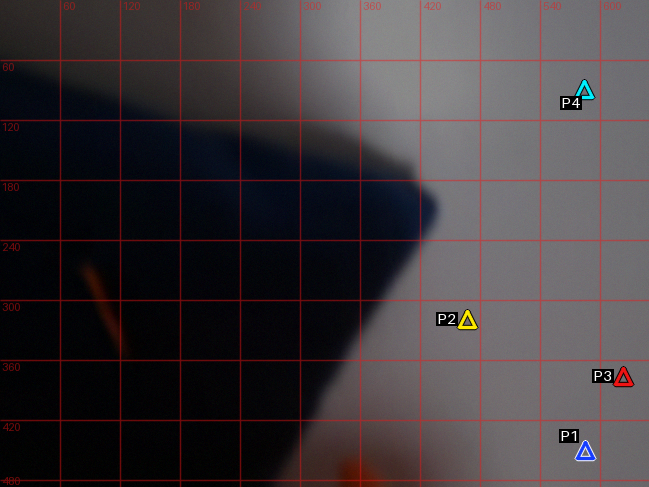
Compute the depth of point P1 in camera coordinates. 4.0 inches
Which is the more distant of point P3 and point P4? Point P3
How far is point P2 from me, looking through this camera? 3.2 inches
